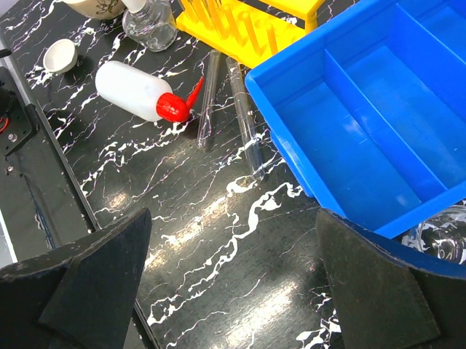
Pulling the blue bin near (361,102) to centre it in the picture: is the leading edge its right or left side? Left.
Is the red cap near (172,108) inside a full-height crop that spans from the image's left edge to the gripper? Yes.
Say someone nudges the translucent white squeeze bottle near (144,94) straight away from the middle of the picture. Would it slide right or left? Left.
